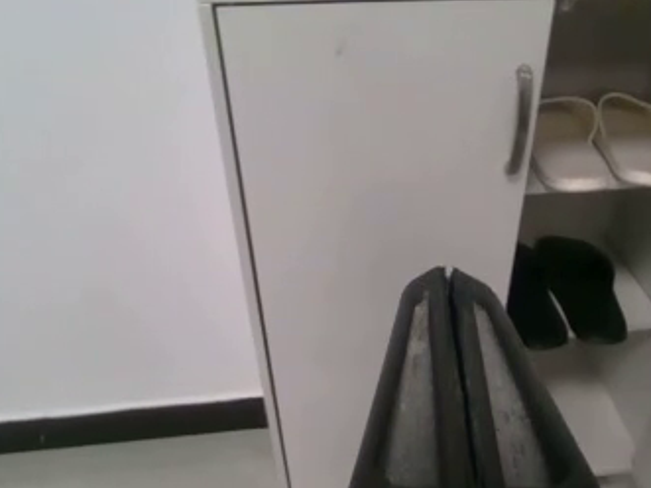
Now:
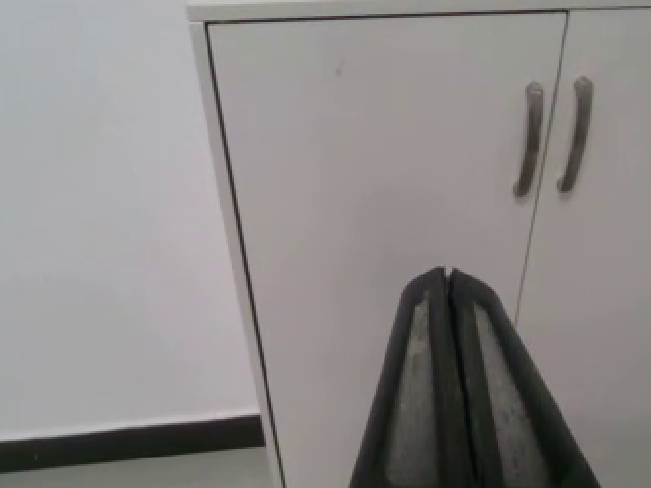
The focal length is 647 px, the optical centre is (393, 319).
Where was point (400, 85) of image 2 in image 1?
[396, 67]
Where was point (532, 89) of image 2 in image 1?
[521, 72]
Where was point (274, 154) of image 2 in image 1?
[277, 132]
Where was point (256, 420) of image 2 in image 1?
[259, 402]
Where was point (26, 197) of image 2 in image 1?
[36, 181]
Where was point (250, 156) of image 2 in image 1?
[255, 134]
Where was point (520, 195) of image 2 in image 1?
[511, 174]
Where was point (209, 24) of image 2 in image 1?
[217, 6]
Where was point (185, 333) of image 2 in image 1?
[189, 316]
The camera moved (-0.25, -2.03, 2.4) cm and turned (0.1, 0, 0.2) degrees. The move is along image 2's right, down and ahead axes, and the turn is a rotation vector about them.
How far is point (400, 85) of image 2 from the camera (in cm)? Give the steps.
In image 1: (396, 67)
Lens distortion: small
Corrected for the turn = (396, 67) rotated by (-0.1, 0, -0.2) degrees = (395, 68)
Shift in y = 68 - 85 = -17 px
Pixels from centre = 68 - 319 = -251 px
Depth = (focal length * move down - pixels from centre * move ahead) / shift = (647 * (-2.03) - (-251) * 2.4) / (-17) = (-1313.41 - (-602.4)) / (-17) = -711.01 / (-17) = 41.8 cm
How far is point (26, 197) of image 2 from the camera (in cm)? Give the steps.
In image 1: (36, 181)
Lens distortion: small
Corrected for the turn = (36, 181) rotated by (-0.1, 0, -0.2) degrees = (36, 183)
Shift in y = 183 - 197 = -14 px
Pixels from centre = 183 - 319 = -136 px
Depth = (focal length * move down - pixels from centre * move ahead) / shift = (647 * (-2.03) - (-136) * 2.4) / (-14) = (-1313.41 - (-326.4)) / (-14) = -987.01 / (-14) = 70.5 cm
